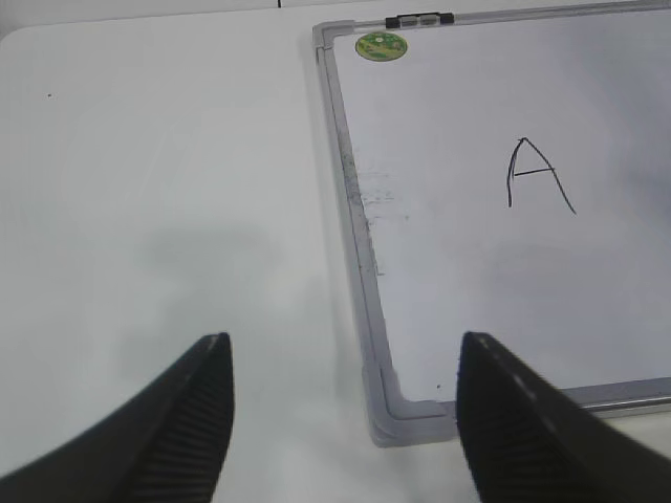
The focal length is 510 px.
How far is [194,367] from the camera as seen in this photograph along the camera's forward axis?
0.098 metres

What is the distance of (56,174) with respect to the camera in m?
0.443

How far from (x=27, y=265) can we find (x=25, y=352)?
7.3cm

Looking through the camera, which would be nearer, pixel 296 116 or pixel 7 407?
pixel 7 407

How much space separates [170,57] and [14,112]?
158 mm

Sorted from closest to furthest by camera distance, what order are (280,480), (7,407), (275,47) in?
(280,480) → (7,407) → (275,47)

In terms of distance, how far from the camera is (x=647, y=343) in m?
0.332

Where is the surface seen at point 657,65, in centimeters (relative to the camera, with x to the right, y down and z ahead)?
(31.9, -16.7, 51.5)

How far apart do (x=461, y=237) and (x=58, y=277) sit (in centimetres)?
29.8

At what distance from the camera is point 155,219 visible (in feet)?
1.344

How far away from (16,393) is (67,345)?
39 millimetres

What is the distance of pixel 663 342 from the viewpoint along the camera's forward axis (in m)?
0.332

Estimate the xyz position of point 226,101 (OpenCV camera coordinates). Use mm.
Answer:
(-105, -129, 501)

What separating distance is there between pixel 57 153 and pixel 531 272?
16.00 inches

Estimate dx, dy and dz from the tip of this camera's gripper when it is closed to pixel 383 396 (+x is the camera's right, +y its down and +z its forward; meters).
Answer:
(0.026, 0.066, 0.189)

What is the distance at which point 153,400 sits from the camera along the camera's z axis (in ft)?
0.286

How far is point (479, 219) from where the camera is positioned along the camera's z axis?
0.397 metres

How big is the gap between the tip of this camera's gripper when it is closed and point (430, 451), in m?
0.208

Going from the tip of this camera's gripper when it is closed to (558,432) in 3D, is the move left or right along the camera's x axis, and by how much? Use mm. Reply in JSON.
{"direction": "right", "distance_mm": 31}

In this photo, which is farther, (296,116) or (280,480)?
(296,116)

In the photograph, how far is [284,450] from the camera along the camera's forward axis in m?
0.300

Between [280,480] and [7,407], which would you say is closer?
[280,480]

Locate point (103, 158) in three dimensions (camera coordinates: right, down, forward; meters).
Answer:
(-0.203, -0.066, 0.454)

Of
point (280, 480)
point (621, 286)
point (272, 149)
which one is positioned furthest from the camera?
point (272, 149)

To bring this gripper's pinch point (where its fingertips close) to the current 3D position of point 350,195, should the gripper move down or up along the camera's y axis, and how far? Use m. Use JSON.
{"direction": "up", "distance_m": 0.063}

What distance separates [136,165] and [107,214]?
5.7 centimetres

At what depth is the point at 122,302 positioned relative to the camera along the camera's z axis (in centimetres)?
36.4
